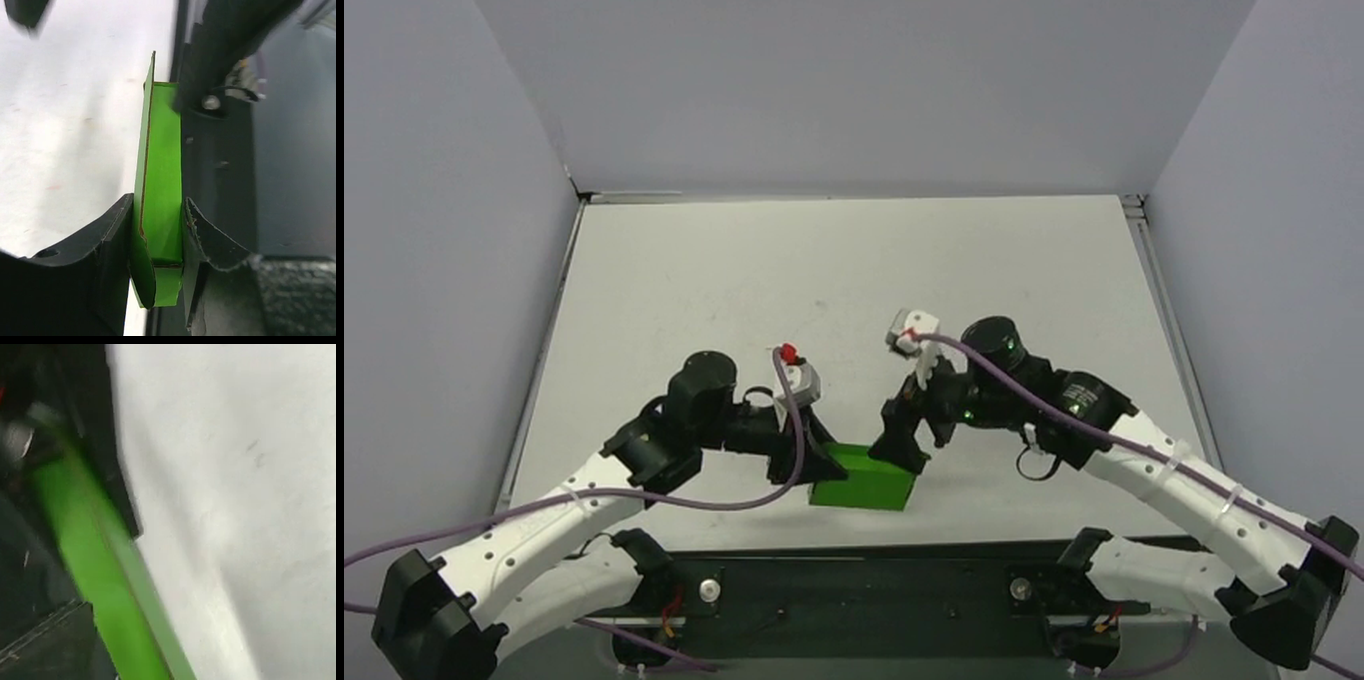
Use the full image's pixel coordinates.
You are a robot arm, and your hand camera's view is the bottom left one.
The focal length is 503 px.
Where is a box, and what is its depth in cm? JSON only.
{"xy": [118, 606], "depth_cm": 17.8}
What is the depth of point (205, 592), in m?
0.379
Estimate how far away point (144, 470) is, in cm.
41.1
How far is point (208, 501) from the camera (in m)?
0.392
